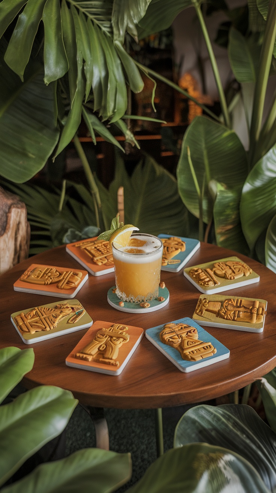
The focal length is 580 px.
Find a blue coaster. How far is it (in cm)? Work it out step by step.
Pixel: (176, 353)
Opposite edges: (145, 336), (228, 357)
Size in the image = √((228 - 145)² + (357 - 336)²) = 86 px
Physical size ≈ 12.3 cm
Depth = focal length · physical size / size in the image = 580 · 12.3 / 86 = 83.0 cm
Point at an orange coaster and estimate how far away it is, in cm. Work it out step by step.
Pixel: (105, 348)
Opposite edges: (67, 363), (143, 332)
Size in the image = √((143 - 67)² + (363 - 332)²) = 82 px
Physical size ≈ 11.9 cm
Depth = focal length · physical size / size in the image = 580 · 11.9 / 82 = 84.2 cm
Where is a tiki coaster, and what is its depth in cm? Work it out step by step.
Pixel: (187, 344)
Opposite edges: (145, 331), (228, 357)
Size in the image = √((228 - 145)² + (357 - 331)²) = 87 px
Physical size ≈ 12.6 cm
Depth = focal length · physical size / size in the image = 580 · 12.6 / 87 = 84.0 cm
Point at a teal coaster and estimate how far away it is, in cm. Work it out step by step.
Pixel: (138, 306)
Opposite edges: (108, 303), (168, 301)
Size in the image = √((168 - 108)² + (303 - 301)²) = 60 px
Physical size ≈ 9.9 cm
Depth = focal length · physical size / size in the image = 580 · 9.9 / 60 = 95.7 cm
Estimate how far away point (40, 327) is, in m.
0.881
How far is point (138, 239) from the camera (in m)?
1.022
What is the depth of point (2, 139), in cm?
128.9
